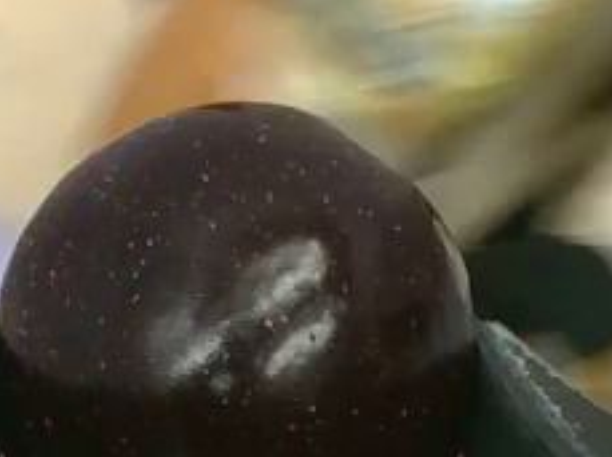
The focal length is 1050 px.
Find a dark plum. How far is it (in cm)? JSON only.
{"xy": [236, 348], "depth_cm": 11.8}
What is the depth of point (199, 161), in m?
0.132
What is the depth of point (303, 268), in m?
0.122
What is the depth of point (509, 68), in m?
0.352
